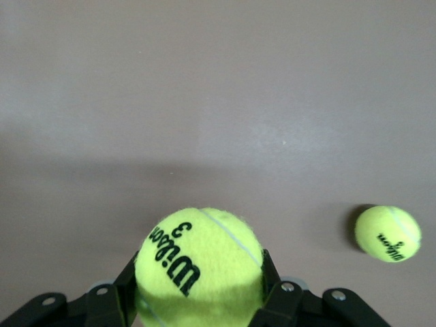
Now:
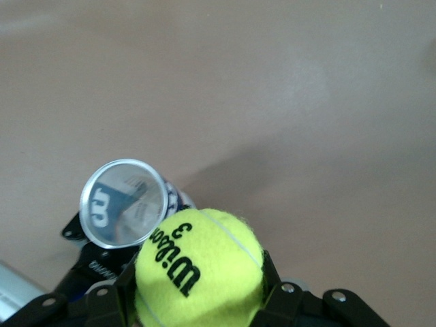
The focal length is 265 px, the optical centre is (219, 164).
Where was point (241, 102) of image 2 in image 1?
[88, 181]
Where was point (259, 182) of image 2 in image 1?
[72, 275]
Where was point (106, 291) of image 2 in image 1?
on the gripper
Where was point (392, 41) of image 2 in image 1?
[281, 188]
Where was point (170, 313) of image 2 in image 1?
moved
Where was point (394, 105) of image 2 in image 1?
hidden
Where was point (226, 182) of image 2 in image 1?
[37, 258]
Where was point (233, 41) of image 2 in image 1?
[106, 111]
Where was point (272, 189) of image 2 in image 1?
[83, 289]
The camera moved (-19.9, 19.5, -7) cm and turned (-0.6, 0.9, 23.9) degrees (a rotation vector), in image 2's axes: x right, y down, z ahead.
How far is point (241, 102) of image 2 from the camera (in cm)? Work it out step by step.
Same point in image 1: (88, 181)
Lens distortion: small
With the camera's turn undone = (88, 181) rotated by (0.6, -0.9, -23.9) degrees = (101, 231)
Shift in x = 101 - 241 = -140 px
Pixels from centre = 101 - 219 = -118 px
Depth = (focal length × move right - pixels from centre × move ahead) / shift = (265 × (-19.9) - (-118) × (-7)) / (-140) = (-5273.5 - 826) / (-140) = -6099.5 / (-140) = 43.6 cm
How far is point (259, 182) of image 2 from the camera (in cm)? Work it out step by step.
Same point in image 1: (72, 275)
Lens distortion: small
With the camera's turn undone = (72, 275) rotated by (0.6, -0.9, -23.9) degrees = (125, 323)
Shift in y = 323 - 182 = 141 px
Pixels from centre = 323 - 164 = 159 px
Depth = (focal length × move down - pixels from centre × move ahead) / shift = (265 × 19.5 - 159 × (-7)) / 141 = (5167.5 - (-1113)) / 141 = 6280.5 / 141 = 44.5 cm
